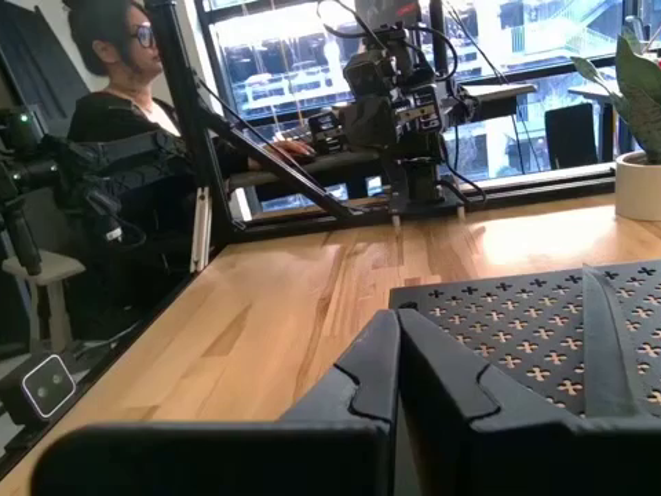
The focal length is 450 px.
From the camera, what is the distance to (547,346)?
0.525 feet

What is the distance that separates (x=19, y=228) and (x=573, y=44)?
147.52 inches

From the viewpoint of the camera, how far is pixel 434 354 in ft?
0.253

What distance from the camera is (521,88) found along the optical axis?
107.1cm

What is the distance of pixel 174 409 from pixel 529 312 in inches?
12.86

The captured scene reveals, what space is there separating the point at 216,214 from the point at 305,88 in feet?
9.964

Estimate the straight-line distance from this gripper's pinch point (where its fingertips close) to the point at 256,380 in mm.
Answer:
331

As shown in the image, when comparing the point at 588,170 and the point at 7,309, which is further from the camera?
the point at 7,309

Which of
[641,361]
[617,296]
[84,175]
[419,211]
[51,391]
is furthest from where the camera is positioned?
[84,175]

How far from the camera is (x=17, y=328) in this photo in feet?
8.494

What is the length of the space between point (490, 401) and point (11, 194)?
0.860m

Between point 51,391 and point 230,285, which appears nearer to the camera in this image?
point 51,391

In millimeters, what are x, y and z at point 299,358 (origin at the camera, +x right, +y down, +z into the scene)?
(-29, 106, 430)

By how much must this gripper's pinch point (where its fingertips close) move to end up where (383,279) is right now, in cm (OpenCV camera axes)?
(4.9, 2.0, 44.4)

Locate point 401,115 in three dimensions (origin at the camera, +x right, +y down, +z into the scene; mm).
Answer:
(94, -174, 576)

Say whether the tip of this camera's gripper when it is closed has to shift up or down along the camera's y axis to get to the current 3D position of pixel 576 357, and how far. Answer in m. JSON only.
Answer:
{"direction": "down", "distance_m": 0.021}

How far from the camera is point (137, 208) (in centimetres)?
93.0

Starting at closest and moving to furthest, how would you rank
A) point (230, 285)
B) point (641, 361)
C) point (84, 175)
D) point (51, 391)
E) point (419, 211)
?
point (641, 361) → point (51, 391) → point (230, 285) → point (419, 211) → point (84, 175)

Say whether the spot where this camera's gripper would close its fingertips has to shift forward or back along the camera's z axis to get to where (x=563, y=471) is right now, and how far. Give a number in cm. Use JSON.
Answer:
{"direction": "back", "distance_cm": 7.3}

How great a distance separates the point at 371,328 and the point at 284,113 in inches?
147.95

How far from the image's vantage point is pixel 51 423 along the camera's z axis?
1.333 feet

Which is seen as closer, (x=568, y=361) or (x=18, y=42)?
(x=568, y=361)

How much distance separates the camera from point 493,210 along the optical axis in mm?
711

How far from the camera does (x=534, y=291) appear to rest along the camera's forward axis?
0.200 metres

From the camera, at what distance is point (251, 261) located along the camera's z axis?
0.710 meters

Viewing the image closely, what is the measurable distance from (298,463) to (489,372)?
4.5 centimetres

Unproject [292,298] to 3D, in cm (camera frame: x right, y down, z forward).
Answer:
(-4.6, 6.2, 55.4)
